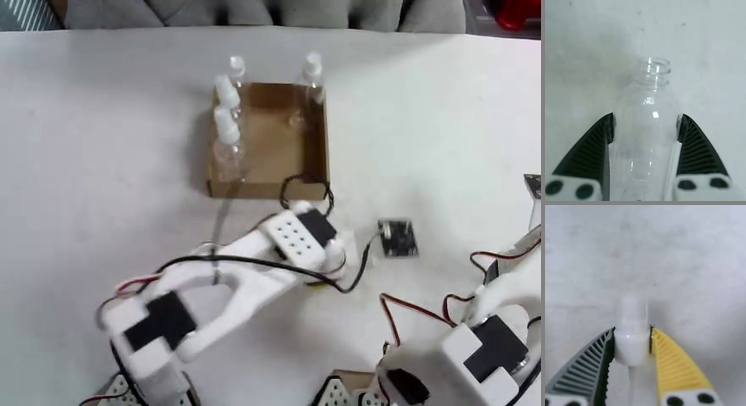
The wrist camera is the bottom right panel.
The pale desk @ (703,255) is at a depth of 137 mm.
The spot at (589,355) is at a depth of 104 mm.
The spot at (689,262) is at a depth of 138 mm.
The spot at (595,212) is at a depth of 128 mm.
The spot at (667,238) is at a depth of 133 mm.
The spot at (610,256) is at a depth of 137 mm.
